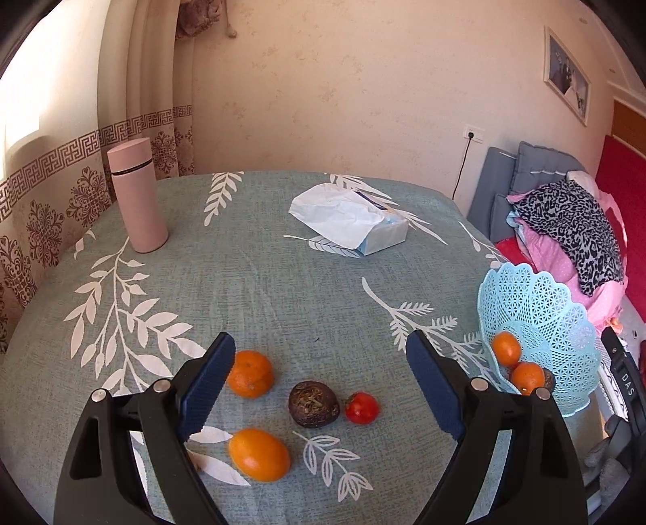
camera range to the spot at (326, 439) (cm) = 16.3
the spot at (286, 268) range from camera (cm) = 30.8
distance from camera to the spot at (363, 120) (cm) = 105.8
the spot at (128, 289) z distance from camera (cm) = 24.3
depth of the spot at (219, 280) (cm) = 27.9
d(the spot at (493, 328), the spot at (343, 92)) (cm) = 114.0
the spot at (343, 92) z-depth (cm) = 95.2
